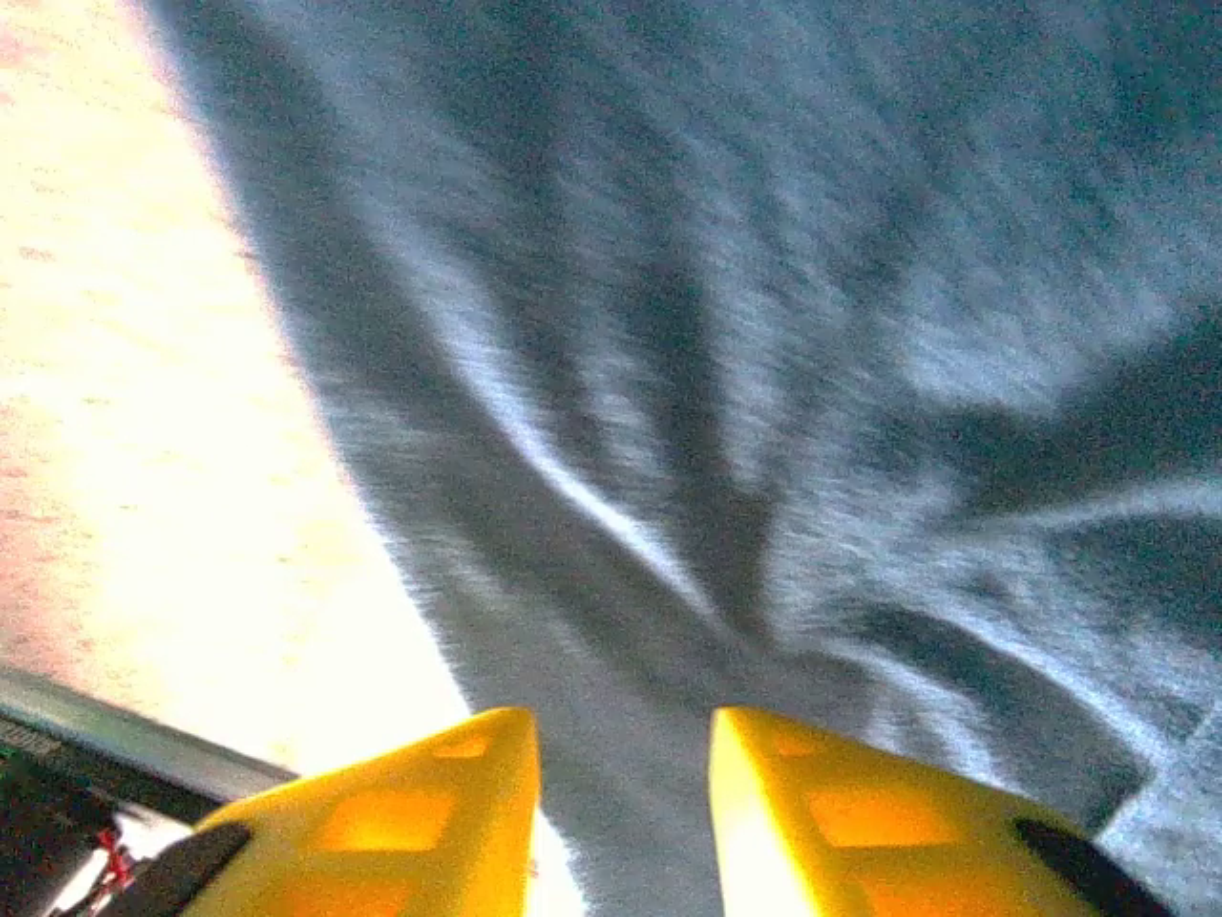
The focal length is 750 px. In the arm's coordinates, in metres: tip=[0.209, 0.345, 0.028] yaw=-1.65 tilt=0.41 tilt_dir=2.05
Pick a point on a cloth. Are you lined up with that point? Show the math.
Cloth: at (757, 352)
Spot straight below the gripper: (668, 634)
Offset right in the picture: about 0.008 m
Offset up in the picture: about 0.049 m
Picture right, in the arm's axes = (cos(yaw), sin(yaw)) = (cos(-1.65), sin(-1.65)) = (-0.079, -0.997)
Picture up, in the arm's axes = (-sin(yaw), cos(yaw)) = (0.997, -0.079)
Move = offset right * picture right + offset up * picture up = 0.008 * (-0.079, -0.997) + 0.049 * (0.997, -0.079) = (0.048, -0.012) m
New position = tip + move = (0.209, 0.345) + (0.048, -0.012) = (0.257, 0.333) m
Distance to move = sqrt(0.048^2 + (-0.012)^2) = 0.049 m
Lined up (within 0.02 m)? 0.049 >= 0.02, so no
